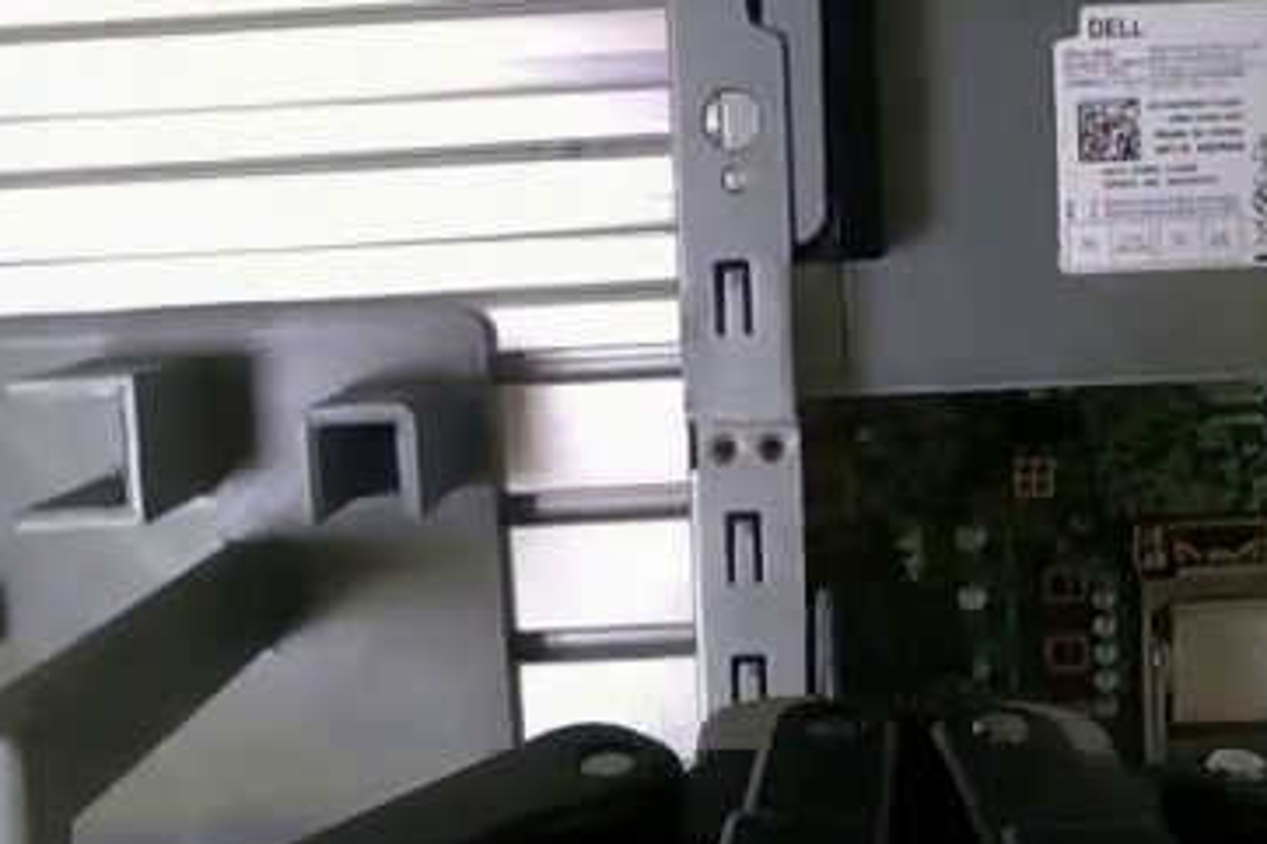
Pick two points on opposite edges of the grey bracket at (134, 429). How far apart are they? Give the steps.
Physical span ~ 4.1 cm
Endpoints: (129, 360), (142, 524)
Span in pixels = sqrt((142 - 129)**2 + (524 - 360)**2) = 165 px
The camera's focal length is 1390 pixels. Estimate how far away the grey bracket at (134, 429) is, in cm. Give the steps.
Distance from the camera = focal length * physical span / span in pixels = 1390 * 4.1 / 165 = 34.5 cm
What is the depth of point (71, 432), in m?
0.377
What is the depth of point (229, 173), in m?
0.378
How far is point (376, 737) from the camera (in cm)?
38.0
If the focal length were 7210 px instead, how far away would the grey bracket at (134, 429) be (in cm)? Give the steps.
Distance from the camera = focal length * physical span / span in pixels = 7210 * 4.1 / 165 = 179.2 cm
